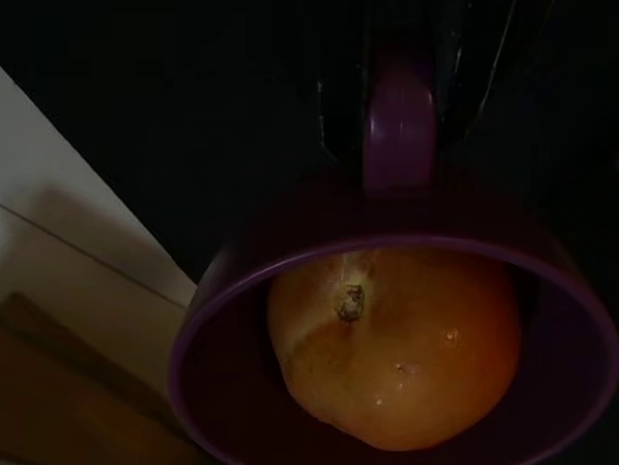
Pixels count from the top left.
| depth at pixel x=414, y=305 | 0.110 meters |
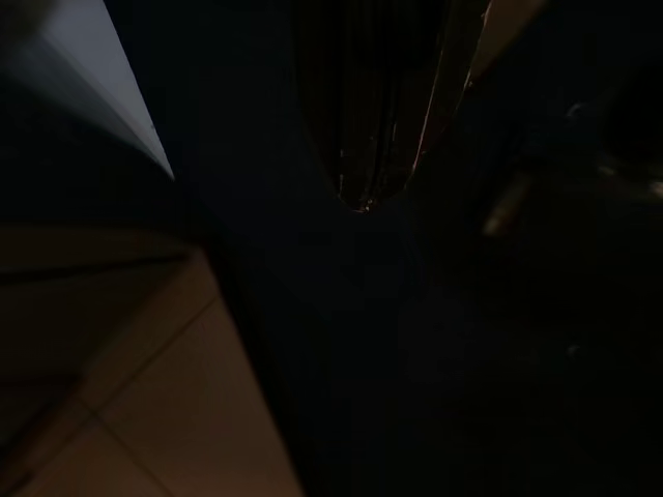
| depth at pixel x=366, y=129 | 0.082 meters |
